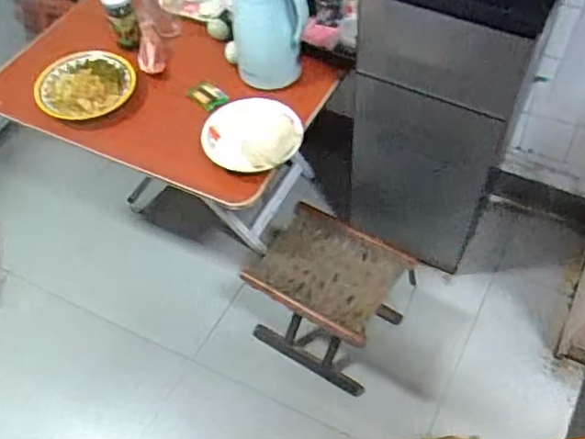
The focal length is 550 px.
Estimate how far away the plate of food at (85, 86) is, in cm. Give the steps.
Endpoints: (33, 86), (136, 86)
Physical span ≈ 21.1 cm
Span in pixels = 136 − 33 = 103 px
Distance = focal length × physical span ÷ span in pixels = 550 × 21.1 ÷ 103 = 112.7 cm
